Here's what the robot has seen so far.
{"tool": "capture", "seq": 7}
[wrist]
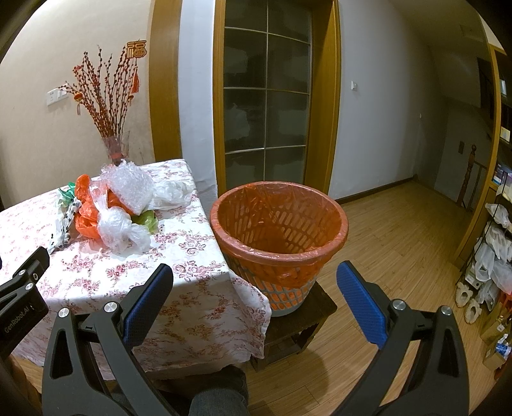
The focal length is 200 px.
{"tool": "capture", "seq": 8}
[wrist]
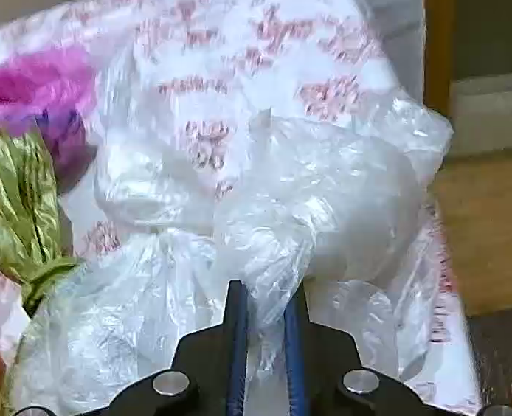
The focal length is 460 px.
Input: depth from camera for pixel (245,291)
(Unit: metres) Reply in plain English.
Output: 0.11 meters from the camera.
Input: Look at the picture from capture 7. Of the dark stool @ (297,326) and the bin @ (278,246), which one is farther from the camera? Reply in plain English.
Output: It would be the bin.
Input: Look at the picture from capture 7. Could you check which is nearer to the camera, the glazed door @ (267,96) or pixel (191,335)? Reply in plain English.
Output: Pixel (191,335) is nearer.
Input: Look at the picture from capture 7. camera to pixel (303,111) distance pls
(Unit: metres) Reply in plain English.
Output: Close to 1.60 meters.
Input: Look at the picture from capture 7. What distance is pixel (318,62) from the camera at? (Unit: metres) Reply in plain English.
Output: The camera is 1.31 meters from pixel (318,62).
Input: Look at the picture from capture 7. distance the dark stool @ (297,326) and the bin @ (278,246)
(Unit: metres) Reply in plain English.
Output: Roughly 0.24 meters.
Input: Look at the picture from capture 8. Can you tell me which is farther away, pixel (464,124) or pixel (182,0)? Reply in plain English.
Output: Pixel (464,124), by depth.
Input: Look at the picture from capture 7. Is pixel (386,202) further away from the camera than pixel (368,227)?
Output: yes
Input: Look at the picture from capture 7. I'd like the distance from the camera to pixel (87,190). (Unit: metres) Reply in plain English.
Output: I'd say 0.30 meters.
